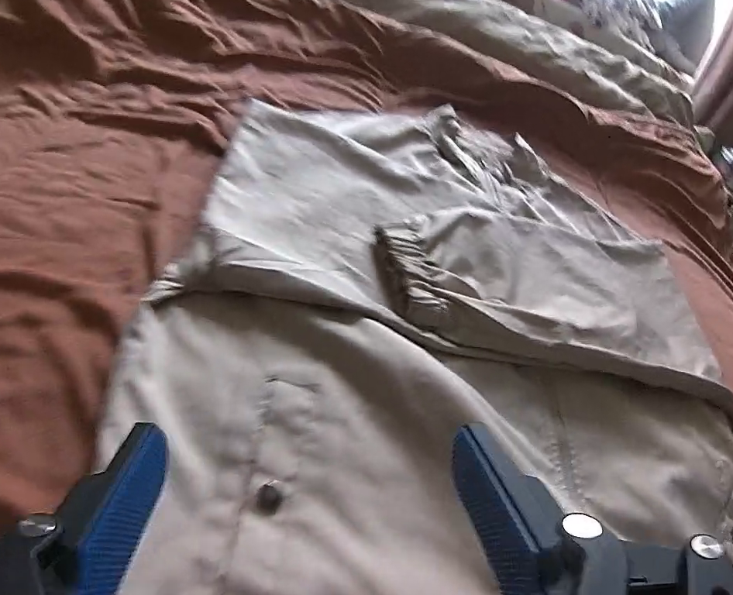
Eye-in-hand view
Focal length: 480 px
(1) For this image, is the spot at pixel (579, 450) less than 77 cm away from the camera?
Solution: yes
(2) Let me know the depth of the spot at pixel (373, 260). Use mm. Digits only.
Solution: 423
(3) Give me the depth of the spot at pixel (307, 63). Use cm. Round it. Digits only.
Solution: 67
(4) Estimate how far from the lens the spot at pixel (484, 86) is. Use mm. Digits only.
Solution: 754
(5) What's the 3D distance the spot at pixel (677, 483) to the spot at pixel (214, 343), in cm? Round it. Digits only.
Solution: 41
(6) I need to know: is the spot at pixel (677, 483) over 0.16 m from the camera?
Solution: yes
